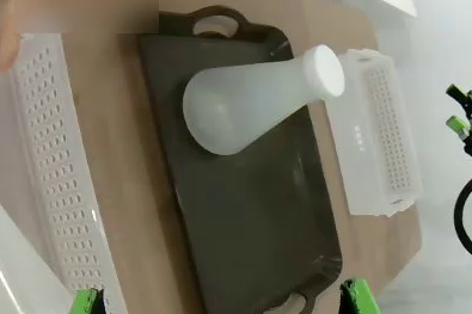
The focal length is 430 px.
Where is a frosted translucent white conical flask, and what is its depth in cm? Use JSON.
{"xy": [232, 103], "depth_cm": 42.9}
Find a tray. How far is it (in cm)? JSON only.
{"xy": [256, 208], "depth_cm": 54.7}
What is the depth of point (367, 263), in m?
0.734
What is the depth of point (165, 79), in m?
0.477
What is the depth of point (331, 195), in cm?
68.7
